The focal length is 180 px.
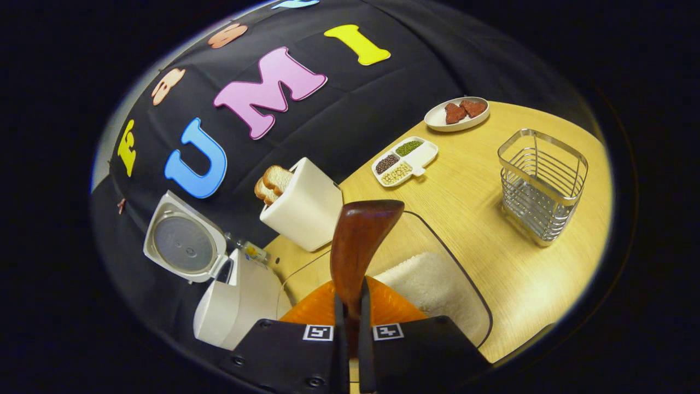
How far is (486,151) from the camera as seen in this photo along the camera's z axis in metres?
0.24

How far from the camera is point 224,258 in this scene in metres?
0.36

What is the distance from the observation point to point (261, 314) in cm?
18.4

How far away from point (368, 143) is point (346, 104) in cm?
18.2

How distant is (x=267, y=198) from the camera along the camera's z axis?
1.141ft

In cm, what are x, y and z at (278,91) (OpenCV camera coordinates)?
(-25.0, -42.5, 44.5)

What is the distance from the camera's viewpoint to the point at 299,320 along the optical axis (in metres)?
0.07

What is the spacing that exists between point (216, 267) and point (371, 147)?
694 millimetres

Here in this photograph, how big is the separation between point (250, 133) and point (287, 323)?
0.65 metres

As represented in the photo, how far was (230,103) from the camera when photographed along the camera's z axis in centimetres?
41.8

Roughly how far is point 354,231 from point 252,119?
628 millimetres

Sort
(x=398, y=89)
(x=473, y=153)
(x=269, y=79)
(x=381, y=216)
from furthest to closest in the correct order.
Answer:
(x=398, y=89) > (x=269, y=79) > (x=473, y=153) > (x=381, y=216)

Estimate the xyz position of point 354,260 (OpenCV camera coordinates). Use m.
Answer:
(0.002, 0.035, 0.087)

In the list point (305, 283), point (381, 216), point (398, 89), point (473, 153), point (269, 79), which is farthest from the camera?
point (398, 89)

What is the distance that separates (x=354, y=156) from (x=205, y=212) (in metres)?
0.71

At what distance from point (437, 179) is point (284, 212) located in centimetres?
29.9

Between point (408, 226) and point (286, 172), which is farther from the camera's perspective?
point (286, 172)

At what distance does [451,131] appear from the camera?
0.33 metres

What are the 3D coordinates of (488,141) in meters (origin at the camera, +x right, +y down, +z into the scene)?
(0.272, -0.134, 0.249)

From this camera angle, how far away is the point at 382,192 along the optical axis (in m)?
0.39

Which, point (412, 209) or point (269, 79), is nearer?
point (412, 209)

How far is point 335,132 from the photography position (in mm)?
568

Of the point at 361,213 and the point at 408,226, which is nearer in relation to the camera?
the point at 361,213
